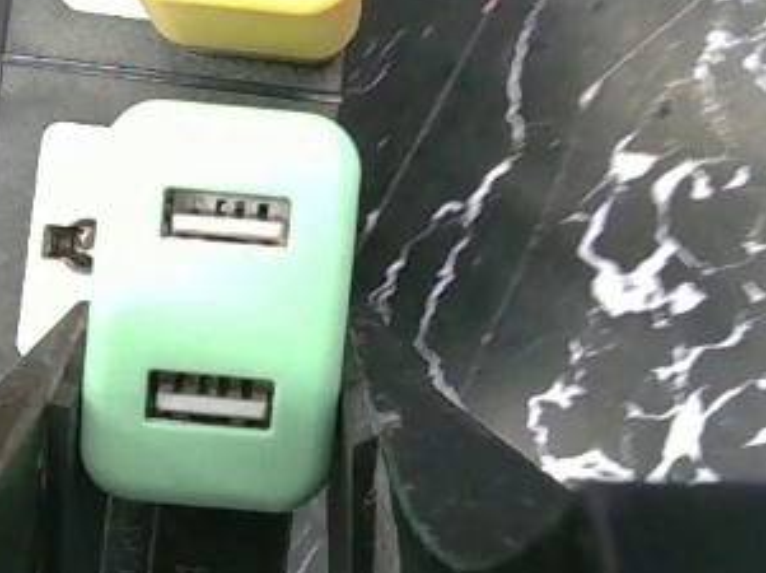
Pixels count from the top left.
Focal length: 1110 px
Quick one: depth of the green plug at pixel (227, 194)? (Unit: metres) Roughly is fine. Return JSON.

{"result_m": 0.11}

What is the maximum extent of the green plug at pixel (227, 194)? (Unit: metres) Roughly is fine. Return JSON.

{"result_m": 0.04}

